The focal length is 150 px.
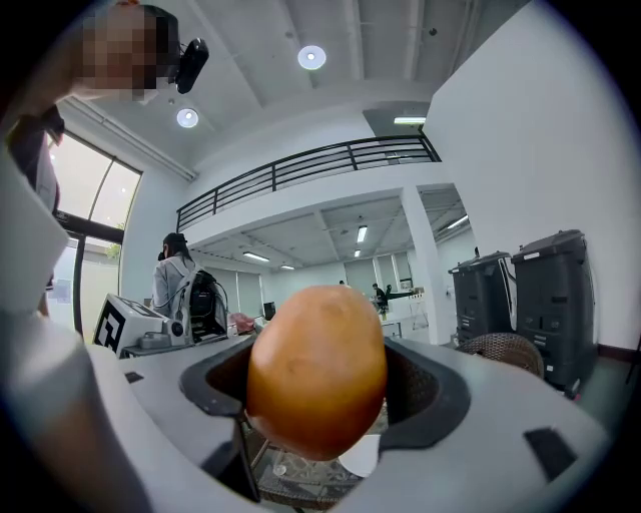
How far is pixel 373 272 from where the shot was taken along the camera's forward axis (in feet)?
19.958

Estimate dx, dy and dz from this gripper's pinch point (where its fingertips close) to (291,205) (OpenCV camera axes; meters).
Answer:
(-0.439, -0.899, 2.069)

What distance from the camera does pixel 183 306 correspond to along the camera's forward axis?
57.0cm

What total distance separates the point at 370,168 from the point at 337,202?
755 mm

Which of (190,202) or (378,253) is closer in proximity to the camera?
(190,202)

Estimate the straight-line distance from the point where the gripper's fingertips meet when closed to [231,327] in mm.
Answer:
5256

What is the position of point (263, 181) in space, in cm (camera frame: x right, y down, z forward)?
(-106.3, -148.1, 250.0)

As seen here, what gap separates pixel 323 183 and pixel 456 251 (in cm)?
520.2

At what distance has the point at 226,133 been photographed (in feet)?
9.100

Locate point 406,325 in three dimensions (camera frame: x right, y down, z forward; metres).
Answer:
(2.125, 1.586, 3.351)

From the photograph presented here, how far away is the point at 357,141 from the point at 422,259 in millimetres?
2313

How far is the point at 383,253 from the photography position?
19.875 feet

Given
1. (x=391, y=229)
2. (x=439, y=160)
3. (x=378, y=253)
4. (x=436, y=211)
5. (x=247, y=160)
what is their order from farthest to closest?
(x=378, y=253), (x=391, y=229), (x=436, y=211), (x=247, y=160), (x=439, y=160)

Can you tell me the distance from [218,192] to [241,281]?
10.788 feet

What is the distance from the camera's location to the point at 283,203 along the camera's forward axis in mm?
2201

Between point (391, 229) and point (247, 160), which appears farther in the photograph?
point (391, 229)

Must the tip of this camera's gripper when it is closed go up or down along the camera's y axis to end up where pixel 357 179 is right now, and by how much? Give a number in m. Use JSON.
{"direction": "up", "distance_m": 1.277}

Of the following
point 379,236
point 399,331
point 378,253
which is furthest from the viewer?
point 378,253

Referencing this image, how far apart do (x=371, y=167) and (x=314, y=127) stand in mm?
1634

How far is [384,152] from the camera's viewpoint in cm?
223.0

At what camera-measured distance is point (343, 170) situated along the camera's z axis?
7.617 feet

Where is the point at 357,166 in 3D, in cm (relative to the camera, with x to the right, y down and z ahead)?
(60.1, -161.3, 227.6)

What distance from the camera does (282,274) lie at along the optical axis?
20.215 feet

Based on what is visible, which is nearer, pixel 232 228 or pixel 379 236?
pixel 232 228

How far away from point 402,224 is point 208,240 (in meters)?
4.643

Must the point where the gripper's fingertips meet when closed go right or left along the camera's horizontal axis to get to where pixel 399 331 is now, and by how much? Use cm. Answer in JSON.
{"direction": "right", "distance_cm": 100.6}

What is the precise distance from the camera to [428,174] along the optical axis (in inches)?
73.47
